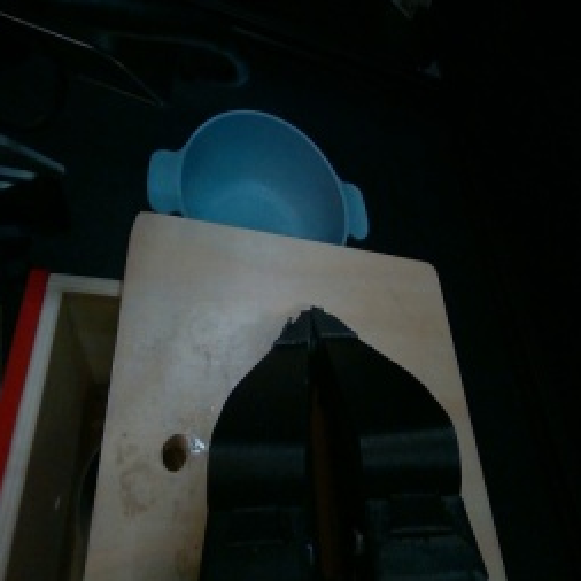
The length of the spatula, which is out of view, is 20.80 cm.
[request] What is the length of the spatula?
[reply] 20.80 cm
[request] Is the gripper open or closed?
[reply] Closed, or nearly so
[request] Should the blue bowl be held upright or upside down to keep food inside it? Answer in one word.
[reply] Upright
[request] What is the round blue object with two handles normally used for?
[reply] Holding food
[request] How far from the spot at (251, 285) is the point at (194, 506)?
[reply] 0.061 m or so.
